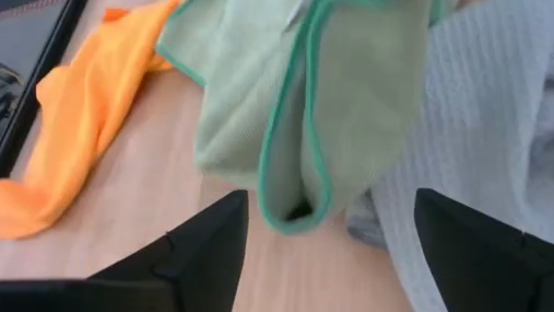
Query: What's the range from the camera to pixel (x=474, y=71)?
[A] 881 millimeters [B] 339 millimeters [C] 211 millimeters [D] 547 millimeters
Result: C
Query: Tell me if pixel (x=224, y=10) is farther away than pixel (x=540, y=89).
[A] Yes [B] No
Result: A
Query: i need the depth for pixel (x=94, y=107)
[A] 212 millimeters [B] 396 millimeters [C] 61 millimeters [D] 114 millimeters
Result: B
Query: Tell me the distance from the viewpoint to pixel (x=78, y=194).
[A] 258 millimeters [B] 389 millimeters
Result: B
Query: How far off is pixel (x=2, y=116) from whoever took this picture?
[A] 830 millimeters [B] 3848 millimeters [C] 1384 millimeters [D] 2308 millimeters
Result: D
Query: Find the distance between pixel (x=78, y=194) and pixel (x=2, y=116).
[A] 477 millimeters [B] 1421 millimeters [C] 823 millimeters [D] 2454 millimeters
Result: D
